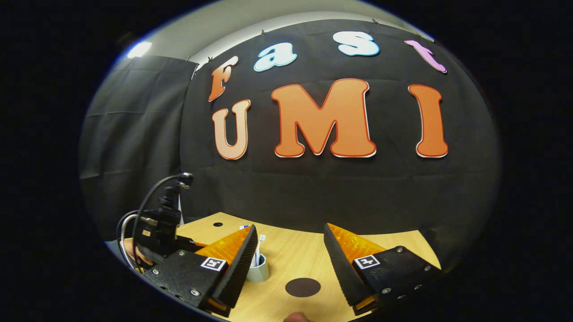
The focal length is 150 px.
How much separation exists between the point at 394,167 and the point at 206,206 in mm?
1049

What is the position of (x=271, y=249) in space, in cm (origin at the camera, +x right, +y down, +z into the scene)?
(-5.8, 34.6, 42.8)

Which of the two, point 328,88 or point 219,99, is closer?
point 328,88

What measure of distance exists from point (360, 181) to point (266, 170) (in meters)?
0.422

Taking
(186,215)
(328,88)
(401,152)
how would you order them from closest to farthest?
(401,152)
(328,88)
(186,215)

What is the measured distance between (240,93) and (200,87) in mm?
504

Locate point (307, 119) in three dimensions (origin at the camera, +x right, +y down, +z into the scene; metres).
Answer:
(0.081, -0.213, 0.556)

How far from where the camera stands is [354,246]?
0.284 ft

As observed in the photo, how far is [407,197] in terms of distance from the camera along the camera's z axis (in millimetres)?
418

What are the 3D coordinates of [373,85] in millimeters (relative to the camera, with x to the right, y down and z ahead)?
(350, -372, 420)

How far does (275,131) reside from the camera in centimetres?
62.3

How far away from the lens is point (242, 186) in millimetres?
741

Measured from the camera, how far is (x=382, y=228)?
46.8 centimetres

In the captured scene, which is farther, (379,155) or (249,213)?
(249,213)

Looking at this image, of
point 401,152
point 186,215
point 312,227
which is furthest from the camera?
point 186,215

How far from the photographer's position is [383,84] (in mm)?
397

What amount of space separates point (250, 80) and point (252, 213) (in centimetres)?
85.2

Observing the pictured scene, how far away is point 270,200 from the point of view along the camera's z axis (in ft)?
2.224

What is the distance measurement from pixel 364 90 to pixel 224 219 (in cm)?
98.3

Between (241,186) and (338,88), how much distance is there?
726 millimetres

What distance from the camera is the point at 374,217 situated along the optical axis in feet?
1.600

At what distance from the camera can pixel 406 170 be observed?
41.9 centimetres
